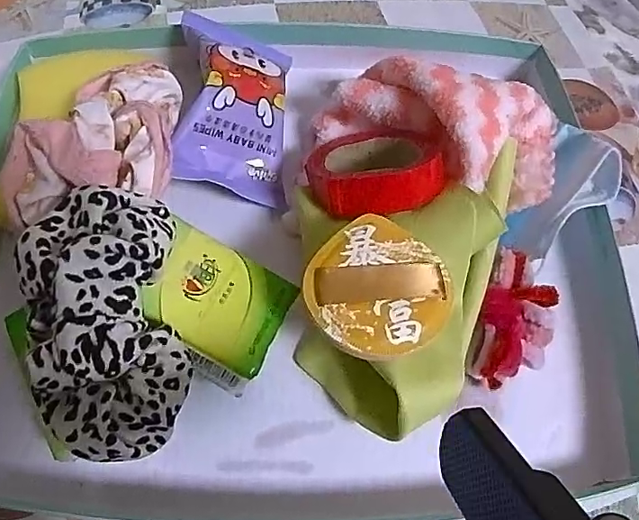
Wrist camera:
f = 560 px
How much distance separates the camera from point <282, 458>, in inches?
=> 8.2in
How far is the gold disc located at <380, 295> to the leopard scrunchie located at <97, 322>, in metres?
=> 0.091m
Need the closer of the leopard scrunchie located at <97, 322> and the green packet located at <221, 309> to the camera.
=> The leopard scrunchie
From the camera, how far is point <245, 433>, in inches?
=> 8.3in
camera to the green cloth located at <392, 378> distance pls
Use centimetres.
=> 18.5cm
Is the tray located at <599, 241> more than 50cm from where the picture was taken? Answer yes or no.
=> No
